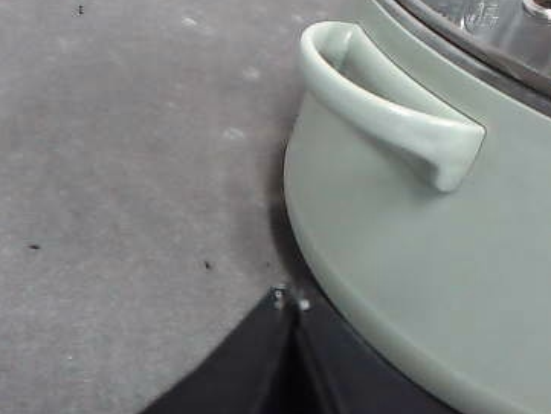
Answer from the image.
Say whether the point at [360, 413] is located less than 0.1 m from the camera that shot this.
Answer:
yes
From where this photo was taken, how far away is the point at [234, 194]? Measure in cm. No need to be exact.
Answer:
35 cm
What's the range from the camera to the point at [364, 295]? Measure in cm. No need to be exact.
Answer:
26 cm
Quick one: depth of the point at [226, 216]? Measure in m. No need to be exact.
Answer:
0.34 m
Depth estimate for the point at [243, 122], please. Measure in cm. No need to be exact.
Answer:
41 cm
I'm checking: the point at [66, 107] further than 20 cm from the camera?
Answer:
yes
